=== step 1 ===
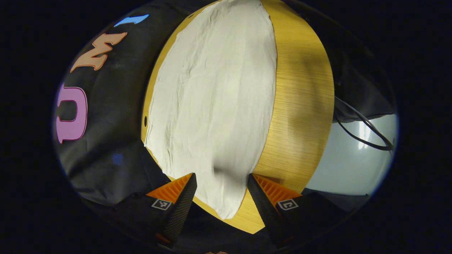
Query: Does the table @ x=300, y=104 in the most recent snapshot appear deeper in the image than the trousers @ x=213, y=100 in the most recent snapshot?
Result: No.
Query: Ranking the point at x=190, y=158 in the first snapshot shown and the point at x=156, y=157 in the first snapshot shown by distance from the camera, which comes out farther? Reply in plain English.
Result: The point at x=156, y=157 in the first snapshot shown is the farther one.
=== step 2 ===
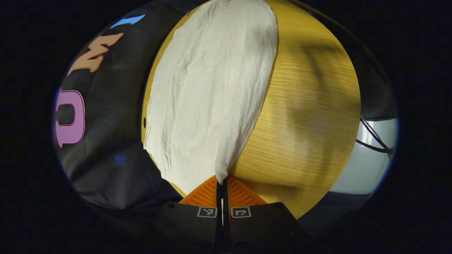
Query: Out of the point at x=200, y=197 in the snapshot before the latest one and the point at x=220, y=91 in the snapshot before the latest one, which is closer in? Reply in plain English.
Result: That would be the point at x=220, y=91 in the snapshot before the latest one.
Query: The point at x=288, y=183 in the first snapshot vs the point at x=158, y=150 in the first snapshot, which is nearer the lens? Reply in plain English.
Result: Going with the point at x=288, y=183 in the first snapshot.
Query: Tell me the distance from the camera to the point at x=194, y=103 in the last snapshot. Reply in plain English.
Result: 6.7 inches or so.
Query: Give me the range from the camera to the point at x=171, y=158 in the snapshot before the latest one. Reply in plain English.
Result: Around 10.3 inches.
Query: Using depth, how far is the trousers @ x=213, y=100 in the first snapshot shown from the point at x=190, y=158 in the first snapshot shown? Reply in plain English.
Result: It comes to 5.3 inches.
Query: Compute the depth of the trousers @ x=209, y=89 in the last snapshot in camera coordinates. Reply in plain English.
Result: 5.9 inches.
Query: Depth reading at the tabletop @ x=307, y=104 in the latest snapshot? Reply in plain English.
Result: Somewhere near 3.1 inches.
